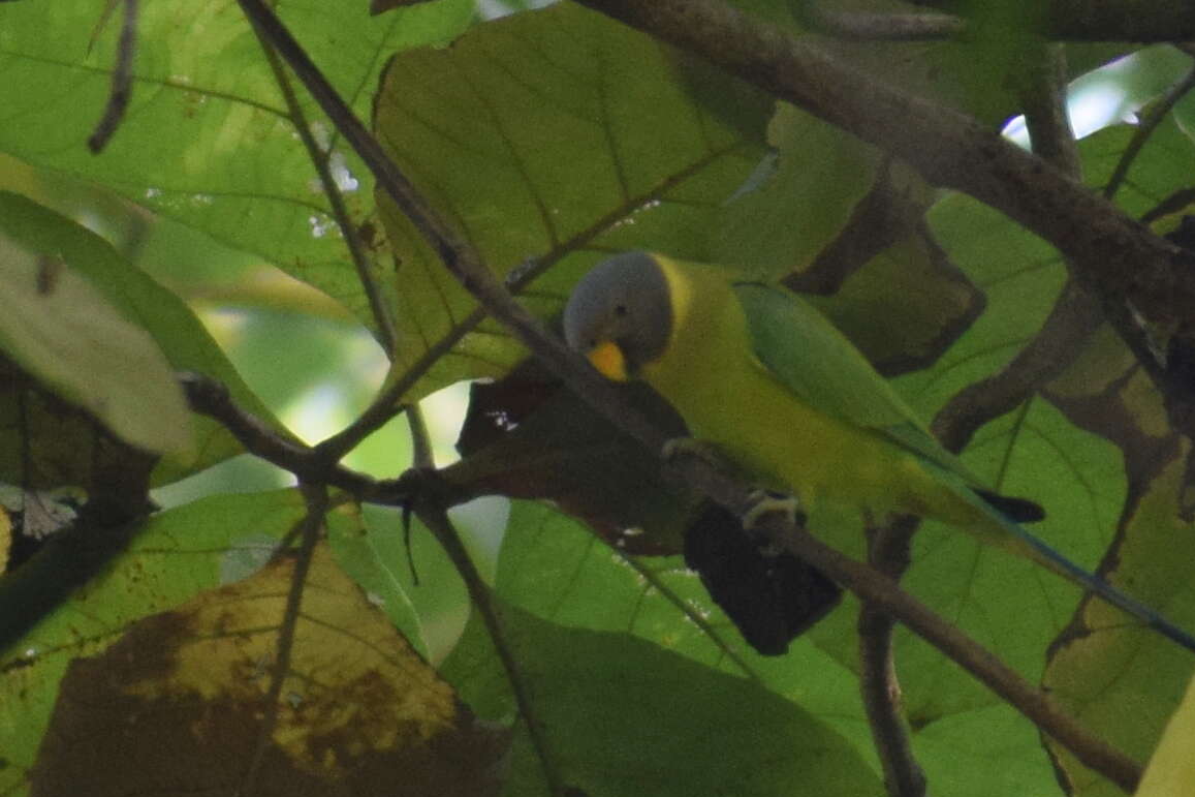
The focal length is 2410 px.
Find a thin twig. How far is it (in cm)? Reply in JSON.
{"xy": [333, 198], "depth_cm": 86.6}
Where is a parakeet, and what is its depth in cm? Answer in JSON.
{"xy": [795, 403], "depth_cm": 99.5}
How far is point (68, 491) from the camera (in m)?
0.814
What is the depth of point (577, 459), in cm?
82.8
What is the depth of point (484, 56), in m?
0.796
